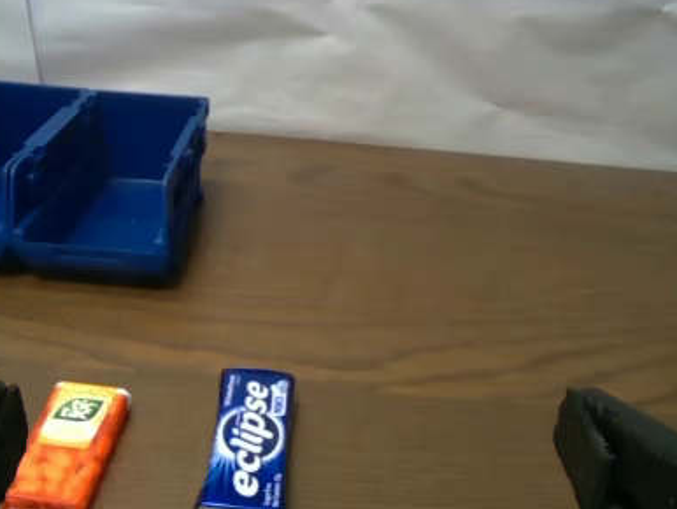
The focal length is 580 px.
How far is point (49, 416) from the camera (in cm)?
26.9
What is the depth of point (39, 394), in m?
0.30
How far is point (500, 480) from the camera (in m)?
0.28
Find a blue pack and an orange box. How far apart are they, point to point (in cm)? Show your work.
Blue pack: pixel (242, 488), depth ≈ 24.3 cm
Orange box: pixel (76, 434), depth ≈ 26.3 cm
Gap across the image ≈ 8.0 cm
Depth gap = 26.3 - 24.3 = 2.0 cm
Straight-line distance = √(gap across the image² + depth gap²) = √(8.0² + 2.0²) = 8.2 cm
